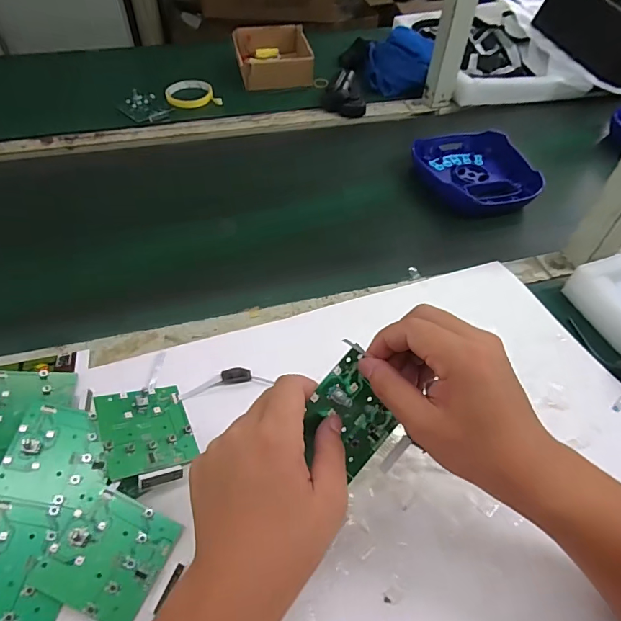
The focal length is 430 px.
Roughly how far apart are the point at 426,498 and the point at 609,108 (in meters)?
0.786

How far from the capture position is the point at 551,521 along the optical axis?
0.856ft

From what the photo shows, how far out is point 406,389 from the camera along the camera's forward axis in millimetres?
288

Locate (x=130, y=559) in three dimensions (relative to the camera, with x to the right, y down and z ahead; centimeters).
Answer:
(-13.5, 18.6, 32.2)

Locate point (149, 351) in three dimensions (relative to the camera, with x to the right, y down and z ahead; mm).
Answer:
(-171, 43, 456)

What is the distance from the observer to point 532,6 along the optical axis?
0.929m

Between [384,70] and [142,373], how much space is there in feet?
2.384

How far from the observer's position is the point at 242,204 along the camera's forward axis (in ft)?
2.917

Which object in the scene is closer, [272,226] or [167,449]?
[167,449]

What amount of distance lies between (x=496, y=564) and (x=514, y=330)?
23.8cm

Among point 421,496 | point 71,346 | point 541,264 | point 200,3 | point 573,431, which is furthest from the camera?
point 200,3

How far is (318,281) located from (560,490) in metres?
0.719

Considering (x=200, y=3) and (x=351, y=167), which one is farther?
(x=200, y=3)

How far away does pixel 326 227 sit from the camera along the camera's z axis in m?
0.915

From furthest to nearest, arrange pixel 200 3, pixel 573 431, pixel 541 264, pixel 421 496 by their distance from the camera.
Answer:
1. pixel 200 3
2. pixel 541 264
3. pixel 573 431
4. pixel 421 496

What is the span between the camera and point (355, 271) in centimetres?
92.6

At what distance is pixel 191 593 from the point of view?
23.2 centimetres

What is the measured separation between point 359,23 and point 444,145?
5.342ft

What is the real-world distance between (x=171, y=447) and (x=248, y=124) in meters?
0.592

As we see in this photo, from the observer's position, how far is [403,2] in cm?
198.6

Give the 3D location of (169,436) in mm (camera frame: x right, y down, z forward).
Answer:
(-124, 111, 378)

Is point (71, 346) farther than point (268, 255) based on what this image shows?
No

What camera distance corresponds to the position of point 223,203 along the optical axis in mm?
876
